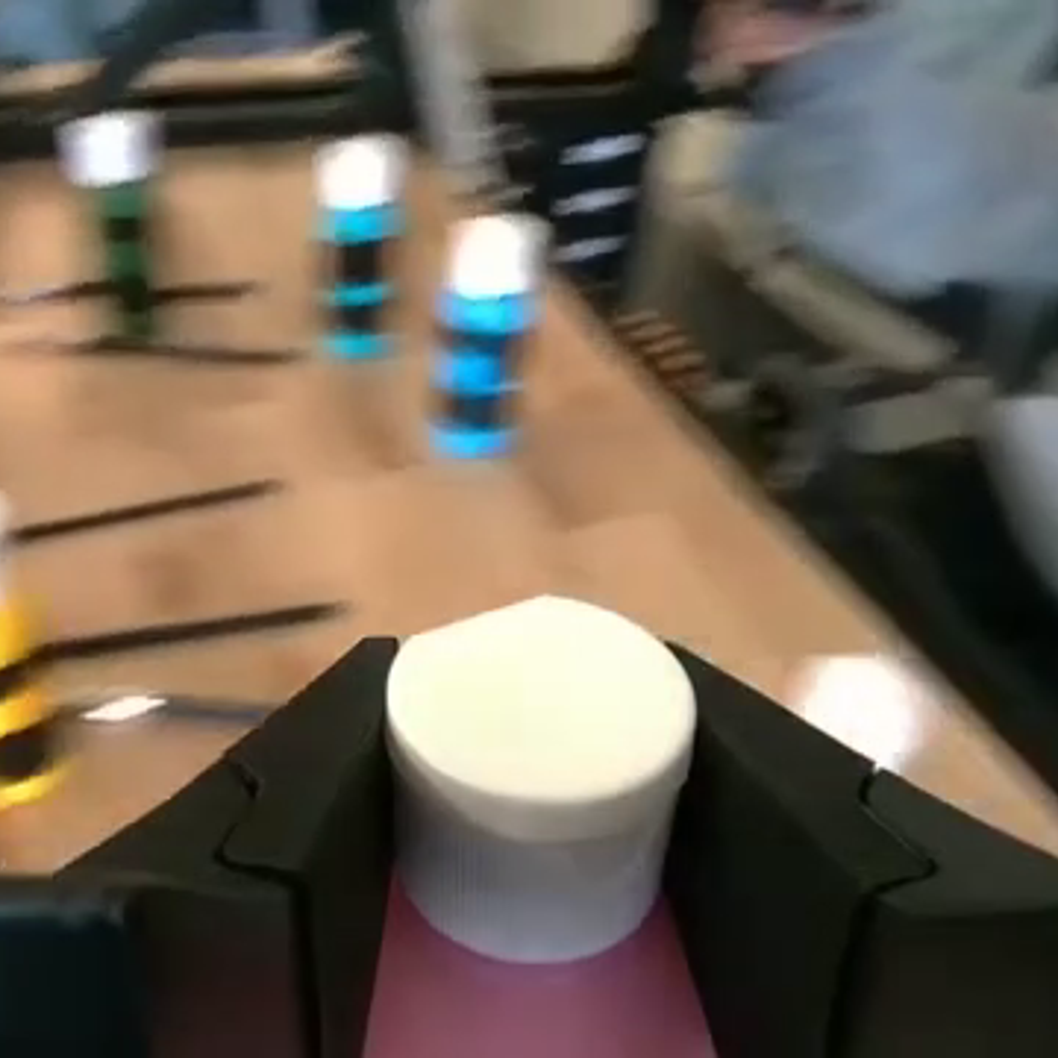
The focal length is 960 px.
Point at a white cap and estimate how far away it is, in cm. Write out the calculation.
Pixel: (107, 142)
Edge pixels: (106, 112), (113, 183)
Size in the image = √((113 − 106)² + (183 − 112)²) = 71 px
True size ≈ 3.1 cm
Depth = focal length × true size ÷ size in the image = 960 × 3.1 ÷ 71 = 41.9 cm
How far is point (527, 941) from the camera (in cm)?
8.2
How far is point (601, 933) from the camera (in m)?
0.08
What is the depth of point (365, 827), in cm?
7.9
